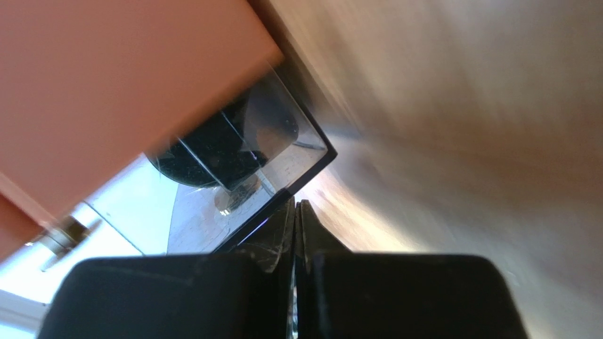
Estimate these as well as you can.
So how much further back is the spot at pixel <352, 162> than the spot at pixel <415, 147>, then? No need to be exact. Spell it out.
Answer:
Five centimetres
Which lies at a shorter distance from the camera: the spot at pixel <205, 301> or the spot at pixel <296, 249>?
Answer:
The spot at pixel <205, 301>
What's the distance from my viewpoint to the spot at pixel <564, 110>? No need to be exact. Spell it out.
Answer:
Four centimetres
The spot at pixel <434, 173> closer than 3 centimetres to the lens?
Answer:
No
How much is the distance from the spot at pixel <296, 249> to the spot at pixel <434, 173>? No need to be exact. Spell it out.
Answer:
Four centimetres
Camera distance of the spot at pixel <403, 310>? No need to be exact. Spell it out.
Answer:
Three centimetres
